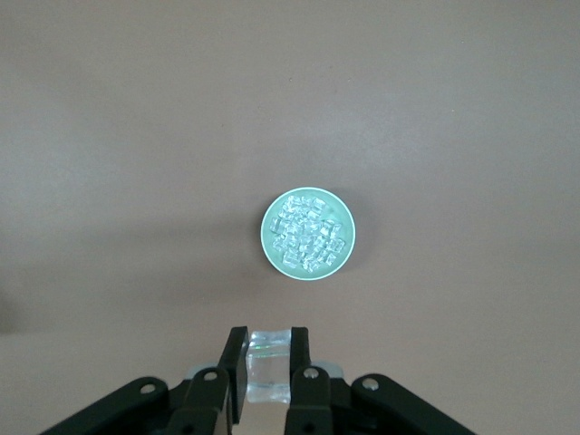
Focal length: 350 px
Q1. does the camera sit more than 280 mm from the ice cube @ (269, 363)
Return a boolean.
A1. False

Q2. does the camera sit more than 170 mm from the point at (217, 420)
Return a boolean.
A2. False

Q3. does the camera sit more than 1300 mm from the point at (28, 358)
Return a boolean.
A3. False

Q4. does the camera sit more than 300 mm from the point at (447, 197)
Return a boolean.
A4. True

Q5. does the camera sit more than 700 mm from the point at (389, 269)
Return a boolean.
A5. False

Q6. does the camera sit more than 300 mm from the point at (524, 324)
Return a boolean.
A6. True

